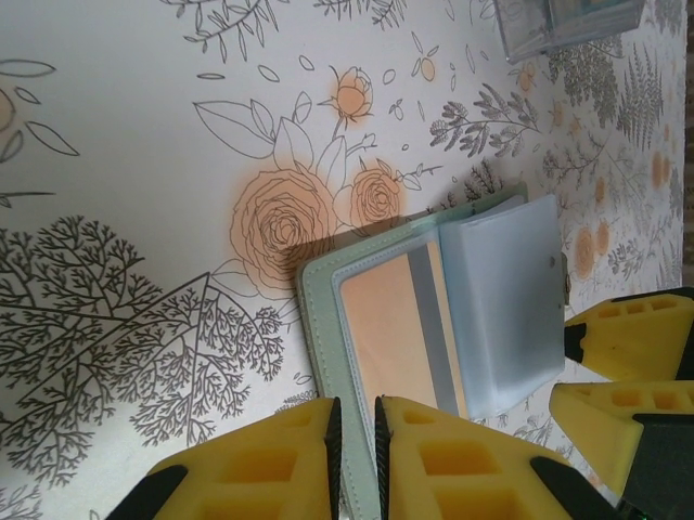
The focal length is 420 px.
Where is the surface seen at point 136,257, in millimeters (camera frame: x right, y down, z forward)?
(-53, -1, 105)

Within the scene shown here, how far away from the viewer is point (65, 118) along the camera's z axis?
0.307ft

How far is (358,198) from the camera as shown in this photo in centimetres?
15.5

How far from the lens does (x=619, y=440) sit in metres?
0.151

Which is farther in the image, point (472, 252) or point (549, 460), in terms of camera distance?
point (472, 252)

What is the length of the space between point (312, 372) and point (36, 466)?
7.7 cm

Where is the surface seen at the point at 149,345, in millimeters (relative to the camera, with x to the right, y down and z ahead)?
(-52, 22, 108)

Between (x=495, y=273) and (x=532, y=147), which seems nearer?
(x=495, y=273)

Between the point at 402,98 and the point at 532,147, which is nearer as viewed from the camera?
the point at 402,98

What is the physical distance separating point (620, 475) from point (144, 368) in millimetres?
168

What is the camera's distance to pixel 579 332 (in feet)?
0.709

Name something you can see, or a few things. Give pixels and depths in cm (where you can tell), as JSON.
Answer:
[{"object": "clear plastic stand", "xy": [564, 27]}, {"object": "floral tablecloth", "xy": [130, 141], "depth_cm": 10.3}]

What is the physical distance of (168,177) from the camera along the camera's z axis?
4.29 inches

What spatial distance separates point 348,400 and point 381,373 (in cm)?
1.7

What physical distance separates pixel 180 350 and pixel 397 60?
0.132m

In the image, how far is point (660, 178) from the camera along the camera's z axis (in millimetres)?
453

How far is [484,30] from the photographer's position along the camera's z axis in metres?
0.206

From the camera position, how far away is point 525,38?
0.756 feet
